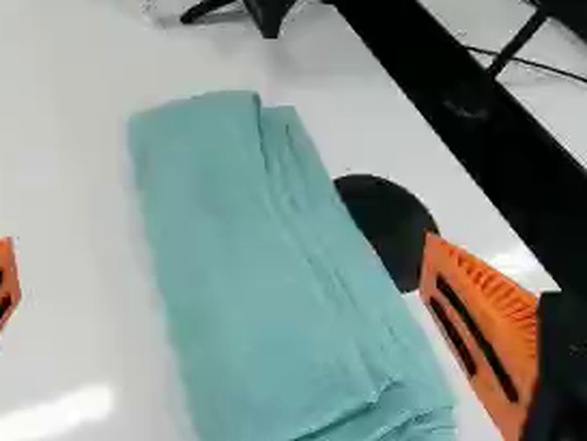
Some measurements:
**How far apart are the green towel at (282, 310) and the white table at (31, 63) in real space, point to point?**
0.279 metres

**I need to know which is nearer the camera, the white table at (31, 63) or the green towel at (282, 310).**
the green towel

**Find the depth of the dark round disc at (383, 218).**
0.375 metres

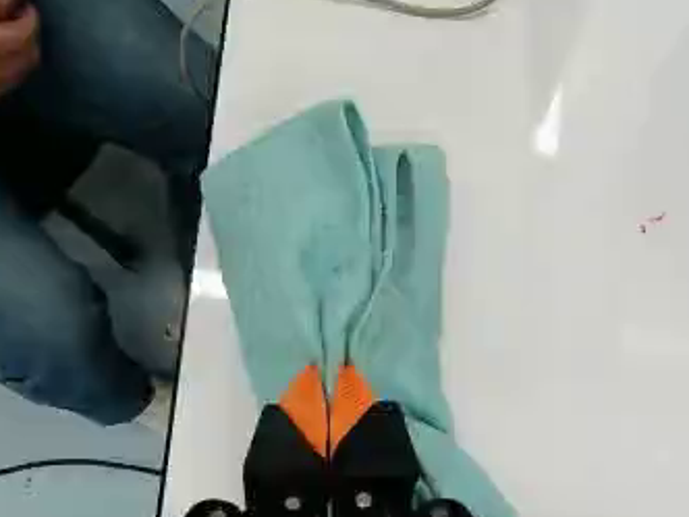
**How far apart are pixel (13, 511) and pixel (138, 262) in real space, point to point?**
0.542 metres

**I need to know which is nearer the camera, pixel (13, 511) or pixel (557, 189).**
pixel (557, 189)

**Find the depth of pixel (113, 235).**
0.981 metres

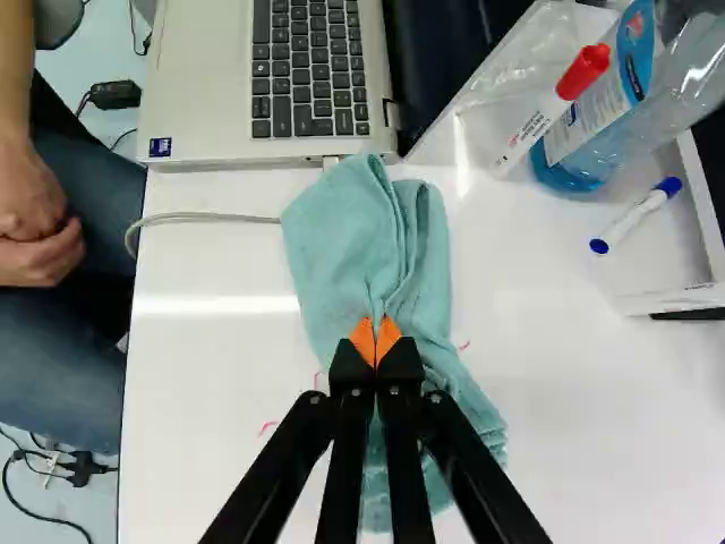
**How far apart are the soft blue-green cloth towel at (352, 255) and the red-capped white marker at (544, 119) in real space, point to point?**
0.164 metres

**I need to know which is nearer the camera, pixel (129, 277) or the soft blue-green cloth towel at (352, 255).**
the soft blue-green cloth towel at (352, 255)

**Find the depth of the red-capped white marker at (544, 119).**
0.187 metres

